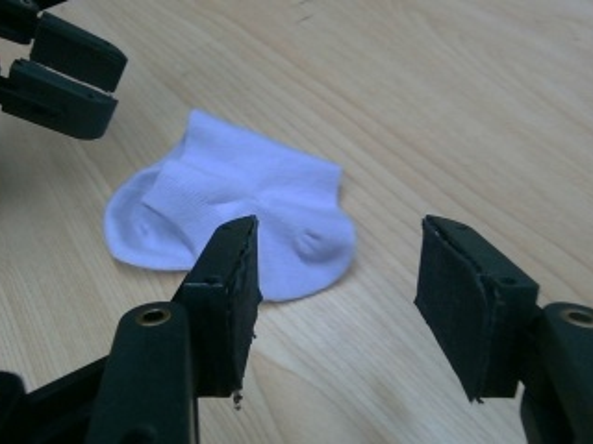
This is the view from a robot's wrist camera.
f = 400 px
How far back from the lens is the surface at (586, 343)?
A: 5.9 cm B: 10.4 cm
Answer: A: 5.9 cm
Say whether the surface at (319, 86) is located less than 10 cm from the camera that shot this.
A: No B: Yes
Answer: A: No
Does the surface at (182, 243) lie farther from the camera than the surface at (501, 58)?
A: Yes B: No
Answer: B: No
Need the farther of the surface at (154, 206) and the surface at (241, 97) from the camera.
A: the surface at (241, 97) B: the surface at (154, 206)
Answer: A: the surface at (241, 97)
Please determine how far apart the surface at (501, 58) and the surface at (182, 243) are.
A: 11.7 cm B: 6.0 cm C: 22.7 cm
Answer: C: 22.7 cm
